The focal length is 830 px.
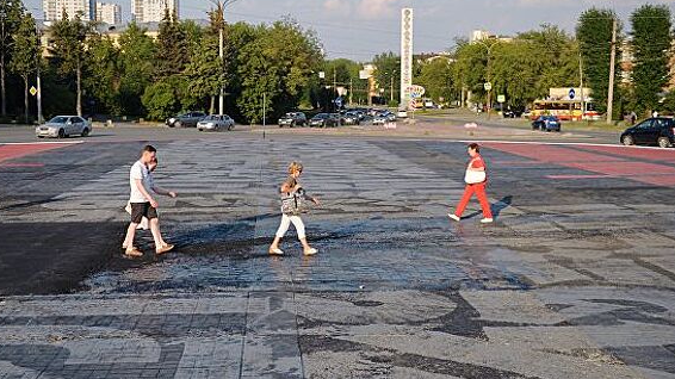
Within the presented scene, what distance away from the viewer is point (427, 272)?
426 inches

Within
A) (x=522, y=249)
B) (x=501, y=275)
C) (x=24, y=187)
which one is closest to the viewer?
(x=501, y=275)

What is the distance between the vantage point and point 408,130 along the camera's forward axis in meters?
62.9

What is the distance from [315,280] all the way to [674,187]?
13.9 m

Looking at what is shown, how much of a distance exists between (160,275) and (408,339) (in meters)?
4.16

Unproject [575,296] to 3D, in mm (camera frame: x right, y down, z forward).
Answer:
(2728, 1224, 9524)

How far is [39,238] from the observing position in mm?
13384

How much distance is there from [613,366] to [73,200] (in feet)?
46.2

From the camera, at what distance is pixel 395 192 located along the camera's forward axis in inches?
797

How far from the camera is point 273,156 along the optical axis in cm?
3216

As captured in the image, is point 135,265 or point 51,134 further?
point 51,134

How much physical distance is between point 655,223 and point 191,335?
1030 centimetres

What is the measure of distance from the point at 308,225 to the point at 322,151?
2123 cm

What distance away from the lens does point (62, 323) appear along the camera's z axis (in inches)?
324

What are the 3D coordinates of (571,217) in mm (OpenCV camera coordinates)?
(4511, 539, 15990)

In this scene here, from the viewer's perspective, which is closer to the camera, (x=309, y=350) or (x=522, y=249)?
(x=309, y=350)

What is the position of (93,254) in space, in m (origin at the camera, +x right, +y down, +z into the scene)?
(-3.56, 0.95, 12.15)

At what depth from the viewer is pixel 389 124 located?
70.7 metres

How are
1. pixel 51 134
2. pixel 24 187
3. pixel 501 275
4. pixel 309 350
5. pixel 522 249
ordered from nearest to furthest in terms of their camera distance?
pixel 309 350 → pixel 501 275 → pixel 522 249 → pixel 24 187 → pixel 51 134

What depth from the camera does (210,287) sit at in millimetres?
9884

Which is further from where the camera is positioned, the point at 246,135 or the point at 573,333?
the point at 246,135

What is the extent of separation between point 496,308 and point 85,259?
5.98 m

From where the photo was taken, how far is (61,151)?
3431 centimetres
